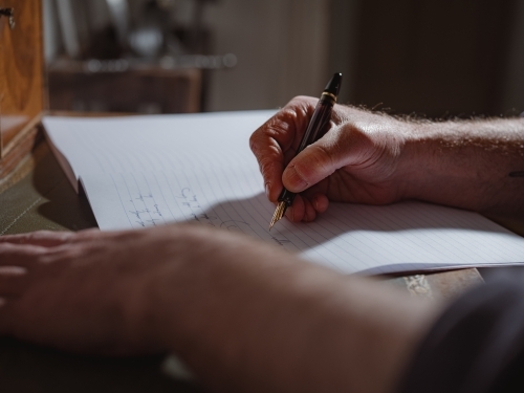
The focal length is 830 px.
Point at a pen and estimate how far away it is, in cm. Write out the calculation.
Location: (311, 137)
Edge pixels: (269, 230), (339, 74)
Size in pixels = √((339 − 269)² + (230 − 74)²) = 171 px
Physical size ≈ 12.0 cm
Depth = focal length × physical size / size in pixels = 830 × 12.0 / 171 = 58.2 cm
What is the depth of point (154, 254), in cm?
41.3
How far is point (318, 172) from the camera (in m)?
0.544
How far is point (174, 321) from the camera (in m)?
0.392
